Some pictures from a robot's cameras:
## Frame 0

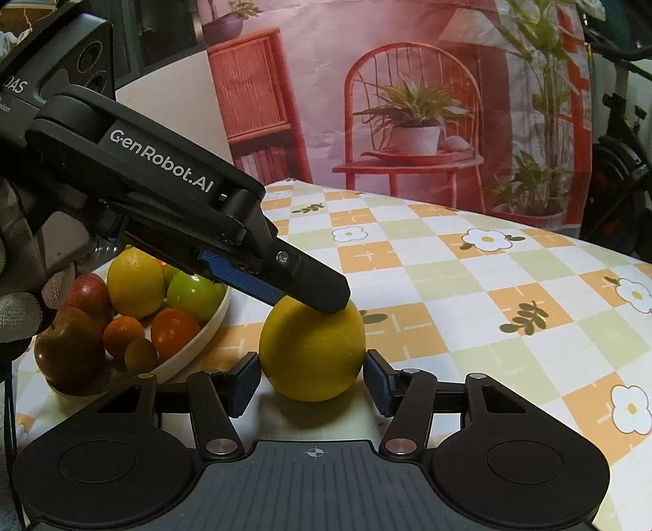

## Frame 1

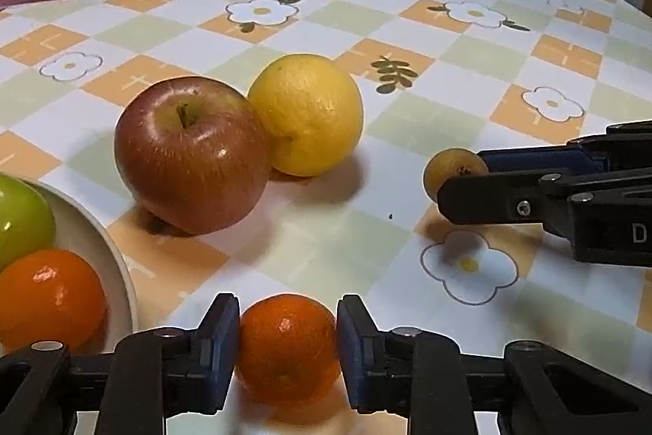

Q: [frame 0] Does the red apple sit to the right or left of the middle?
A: left
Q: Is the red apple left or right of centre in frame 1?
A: left
